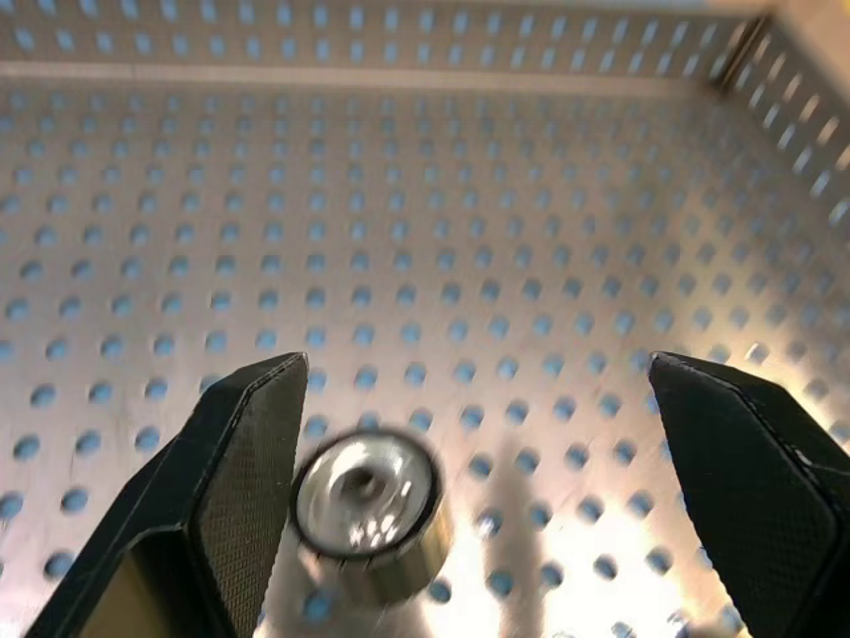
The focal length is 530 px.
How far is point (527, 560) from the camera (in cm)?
13.6
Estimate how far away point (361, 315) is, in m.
0.171
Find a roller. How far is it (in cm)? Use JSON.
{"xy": [371, 517], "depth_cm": 10.5}
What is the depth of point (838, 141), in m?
0.214
